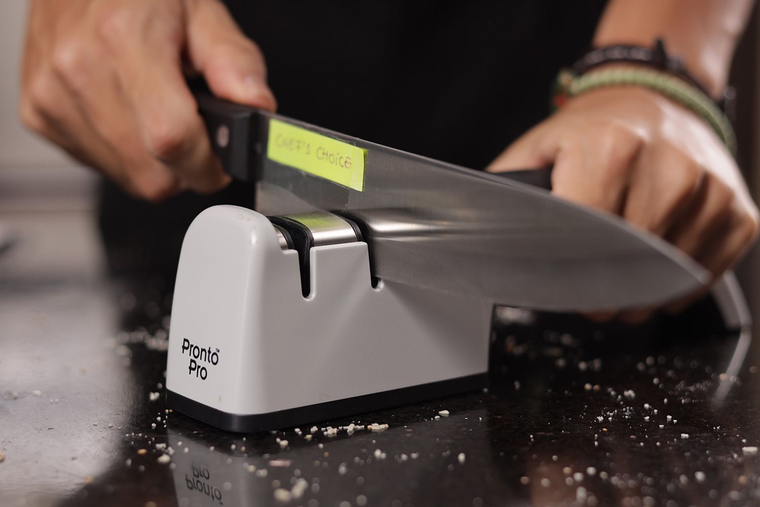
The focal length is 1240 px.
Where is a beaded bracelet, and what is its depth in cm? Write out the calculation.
Position in the image: (649, 82)
Edge pixels: (559, 73), (729, 121)
Span in the image = √((729 − 559)² + (121 − 73)²) = 177 px
Physical span ≈ 8.5 cm
Depth = focal length × physical span / span in the image = 1240 × 8.5 / 177 = 59.5 cm
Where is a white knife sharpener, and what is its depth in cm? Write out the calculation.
Position in the image: (308, 326)
Edge pixels: (173, 308), (486, 351)
Span in the image = √((486 − 173)² + (351 − 308)²) = 316 px
Physical span ≈ 11.5 cm
Depth = focal length × physical span / span in the image = 1240 × 11.5 / 316 = 45.1 cm
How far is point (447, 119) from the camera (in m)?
0.796
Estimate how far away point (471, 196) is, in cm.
42.6
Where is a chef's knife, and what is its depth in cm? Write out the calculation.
Position in the image: (452, 220)
Edge pixels: (213, 140), (703, 284)
Span in the image = √((703 − 213)² + (284 − 140)²) = 511 px
Physical span ≈ 18.0 cm
Depth = focal length × physical span / span in the image = 1240 × 18.0 / 511 = 43.7 cm
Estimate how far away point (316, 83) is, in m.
0.779
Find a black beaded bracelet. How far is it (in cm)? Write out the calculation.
Position in the image: (650, 61)
Edge pixels: (591, 50), (733, 89)
Span in the image = √((733 − 591)² + (89 − 50)²) = 147 px
Physical span ≈ 7.2 cm
Depth = focal length × physical span / span in the image = 1240 × 7.2 / 147 = 60.7 cm
